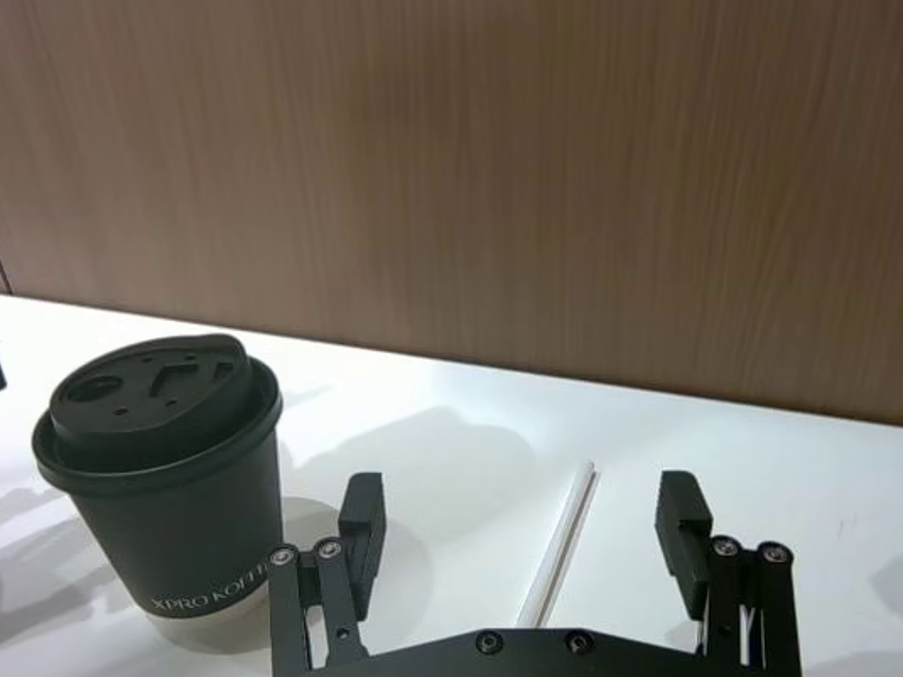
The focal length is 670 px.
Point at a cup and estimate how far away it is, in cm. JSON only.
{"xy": [173, 468], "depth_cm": 22.5}
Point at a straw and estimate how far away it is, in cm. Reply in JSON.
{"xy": [556, 546], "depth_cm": 32.1}
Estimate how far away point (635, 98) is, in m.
0.357
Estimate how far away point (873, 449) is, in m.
0.379
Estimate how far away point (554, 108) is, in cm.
37.4
